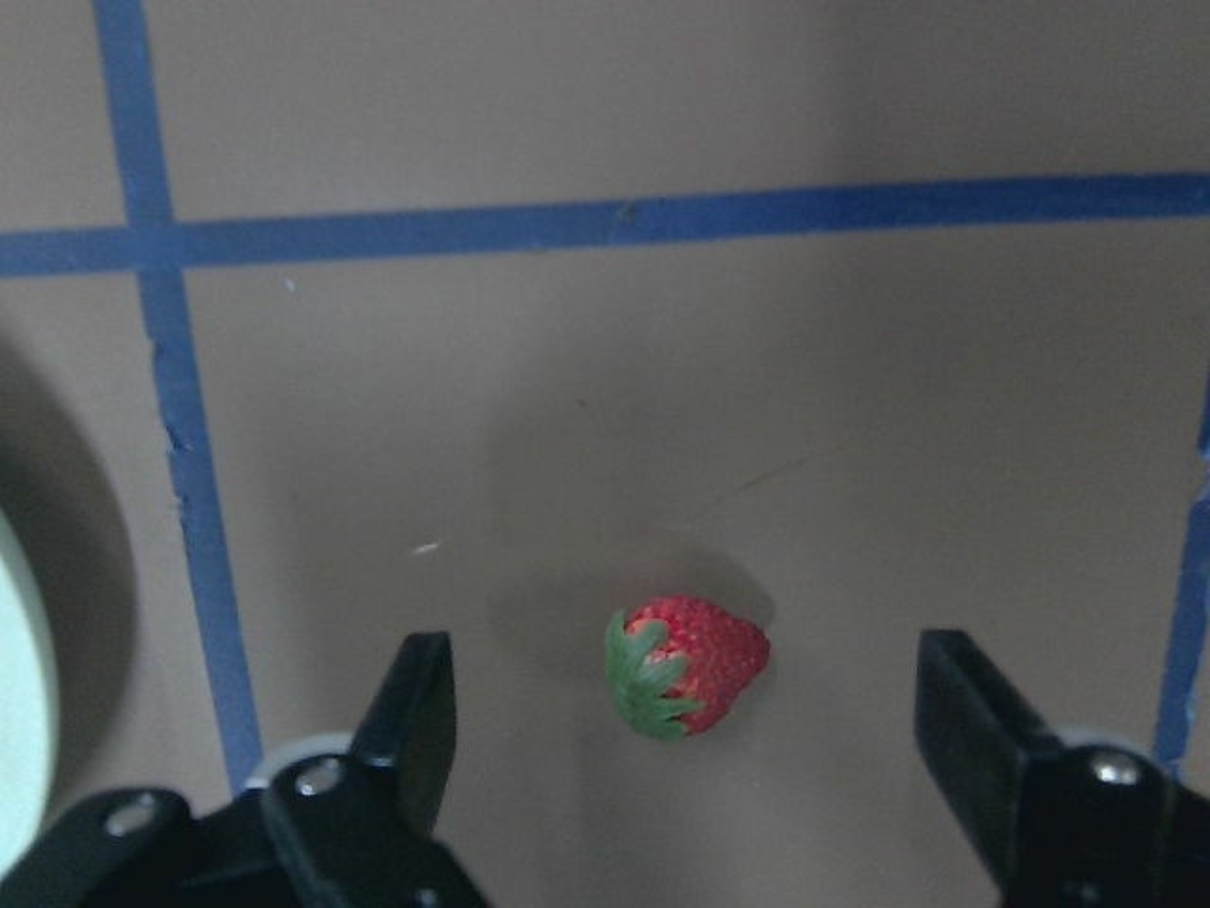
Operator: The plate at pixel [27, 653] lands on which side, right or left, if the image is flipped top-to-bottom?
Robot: Left
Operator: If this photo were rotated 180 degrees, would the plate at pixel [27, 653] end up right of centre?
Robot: Yes
